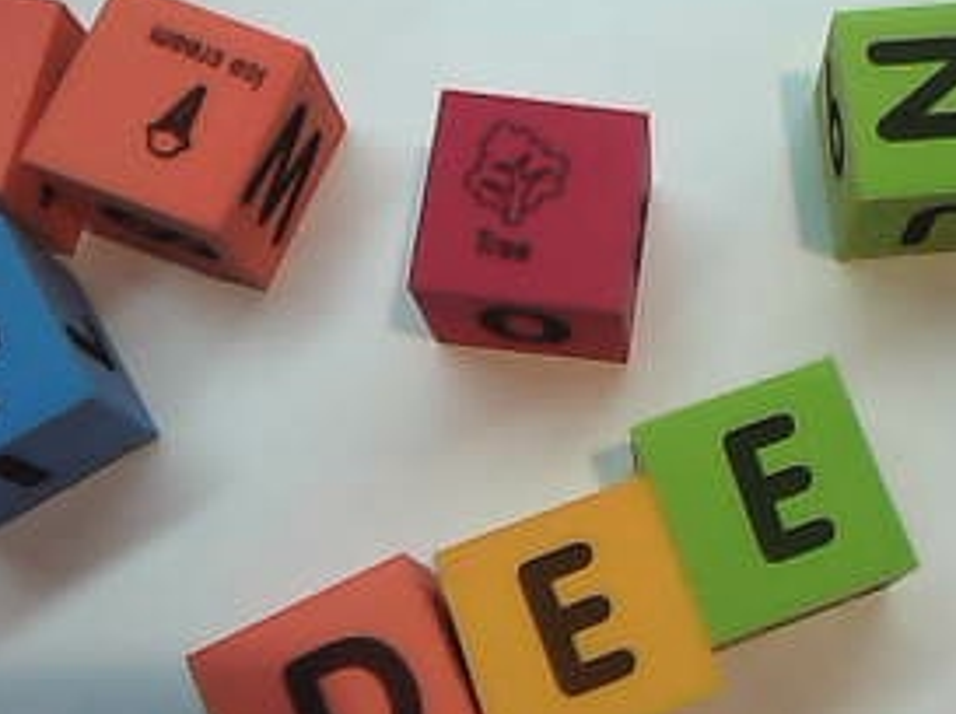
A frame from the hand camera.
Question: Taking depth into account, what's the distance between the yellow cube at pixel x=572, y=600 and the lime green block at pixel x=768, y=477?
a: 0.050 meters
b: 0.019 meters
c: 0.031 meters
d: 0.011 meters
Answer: a

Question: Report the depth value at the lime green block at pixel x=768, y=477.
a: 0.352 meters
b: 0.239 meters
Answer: a

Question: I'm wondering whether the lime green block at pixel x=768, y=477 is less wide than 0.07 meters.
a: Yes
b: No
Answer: a

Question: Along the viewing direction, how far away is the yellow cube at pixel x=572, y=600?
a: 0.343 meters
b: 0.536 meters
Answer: a

